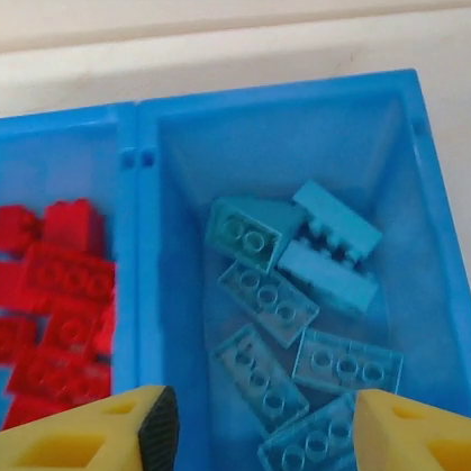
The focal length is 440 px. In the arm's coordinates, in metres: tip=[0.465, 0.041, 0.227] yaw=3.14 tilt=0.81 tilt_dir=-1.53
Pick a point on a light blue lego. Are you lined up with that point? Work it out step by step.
Light blue lego: pixel (263, 382)
Spot straight below the gripper: (276, 407)
Gap right in the image ≈ -0.008 m
Gap up in the image ≈ 0.015 m
Image right, in the arm's axes = (cos(yaw), sin(yaw)) = (cos(3.14), sin(3.14)) = (-1.000, 0.002)
Image up, in the arm's axes = (-sin(yaw), cos(yaw)) = (-0.002, -1.000)
Move = gap right · image right + gap up · image up = -0.008 · (-1.000, 0.002) + 0.015 · (-0.002, -1.000) = (0.008, -0.015) m
Goal = tip + move = (0.465, 0.041) + (0.008, -0.015) = (0.473, 0.026) m
Length of the move = √(0.008² + (-0.015)²) = 0.017 m
Lined up (within 0.02 m)? 0.017 < 0.02, so yes
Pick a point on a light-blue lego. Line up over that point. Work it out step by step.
Light-blue lego: pixel (333, 363)
Spot straight below the gripper: (276, 407)
Gap right in the image ≈ 0.036 m
Gap up in the image ≈ 0.027 m
Image right, in the arm's axes = (cos(yaw), sin(yaw)) = (cos(3.14), sin(3.14)) = (-1.000, 0.002)
Image up, in the arm's axes = (-sin(yaw), cos(yaw)) = (-0.002, -1.000)
Move = gap right · image right + gap up · image up = 0.036 · (-1.000, 0.002) + 0.027 · (-0.002, -1.000) = (-0.036, -0.027) m
Goal = tip + move = (0.465, 0.041) + (-0.036, -0.027) = (0.429, 0.014) m
Length of the move = √((-0.036)² + (-0.027)²) = 0.045 m
Already lined up (within 0.02 m)? 0.045 ≥ 0.02, so no
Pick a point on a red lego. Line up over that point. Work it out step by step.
Red lego: pixel (3, 337)
Spot straight below the gripper: (276, 407)
Gap right in the image ≈ -0.183 m
Gap up in the image ≈ 0.044 m
Image right, in the arm's axes = (cos(yaw), sin(yaw)) = (cos(3.14), sin(3.14)) = (-1.000, 0.002)
Image up, in the arm's axes = (-sin(yaw), cos(yaw)) = (-0.002, -1.000)
Move = gap right · image right + gap up · image up = -0.183 · (-1.000, 0.002) + 0.044 · (-0.002, -1.000) = (0.183, -0.044) m
Goal = tip + move = (0.465, 0.041) + (0.183, -0.044) = (0.648, -0.003) m
Length of the move = √(0.183² + (-0.044)²) = 0.188 m
Already lined up (within 0.02 m)? 0.188 ≥ 0.02, so no
